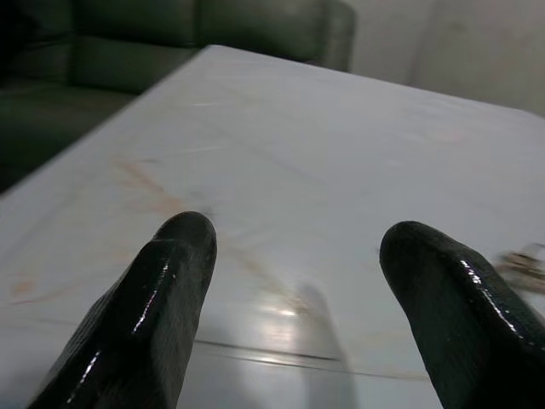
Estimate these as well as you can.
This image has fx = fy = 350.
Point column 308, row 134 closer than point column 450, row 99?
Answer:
yes
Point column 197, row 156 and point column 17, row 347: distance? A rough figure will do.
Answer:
Around 19 cm.
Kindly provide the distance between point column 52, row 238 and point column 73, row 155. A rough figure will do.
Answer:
Close to 10 cm.
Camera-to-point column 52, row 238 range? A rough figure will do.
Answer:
Roughly 18 cm.
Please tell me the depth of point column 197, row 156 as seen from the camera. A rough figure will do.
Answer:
I'd estimate 29 cm.
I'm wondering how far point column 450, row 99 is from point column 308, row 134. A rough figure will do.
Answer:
approx 51 cm
